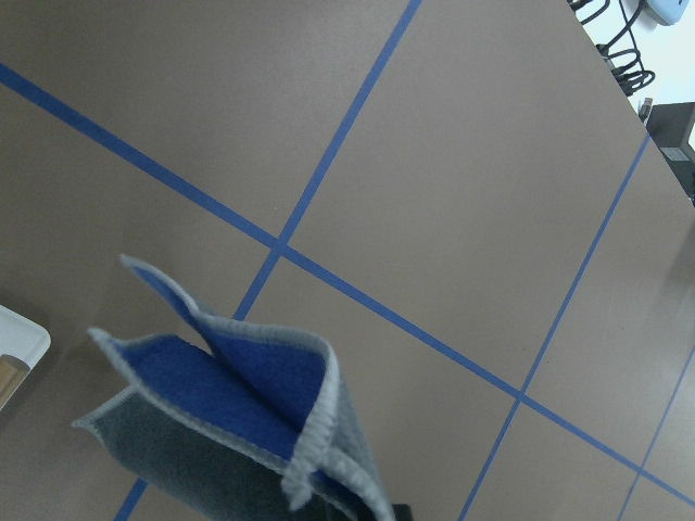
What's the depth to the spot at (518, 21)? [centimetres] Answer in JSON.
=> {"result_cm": 52.5}
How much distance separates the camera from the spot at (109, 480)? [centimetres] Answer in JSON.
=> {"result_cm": 38.1}
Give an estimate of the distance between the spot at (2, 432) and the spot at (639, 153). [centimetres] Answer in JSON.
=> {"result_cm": 76.8}
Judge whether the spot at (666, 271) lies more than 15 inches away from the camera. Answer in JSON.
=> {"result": true}
